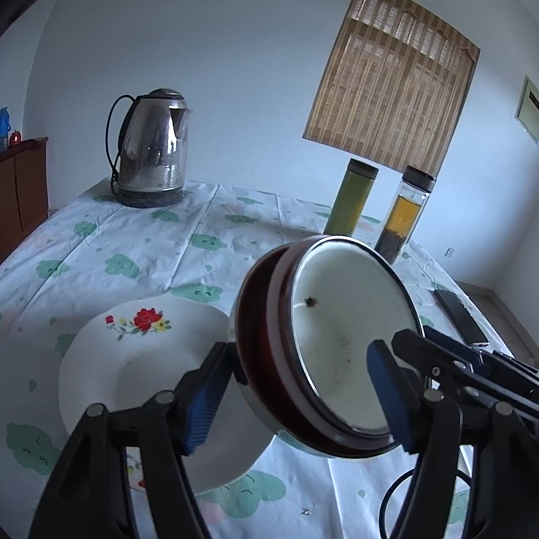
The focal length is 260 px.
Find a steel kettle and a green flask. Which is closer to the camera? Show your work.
Steel kettle: pixel (152, 148), depth ≈ 40.3 cm
Green flask: pixel (350, 198), depth ≈ 47.6 cm
Depths: 40.3 < 47.6
Closer to the camera: steel kettle
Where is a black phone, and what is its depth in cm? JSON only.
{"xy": [462, 318], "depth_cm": 44.4}
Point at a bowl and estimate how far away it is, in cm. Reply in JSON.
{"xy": [337, 350], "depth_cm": 16.0}
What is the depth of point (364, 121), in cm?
157.0
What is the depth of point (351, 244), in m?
0.15
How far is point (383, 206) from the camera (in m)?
1.96
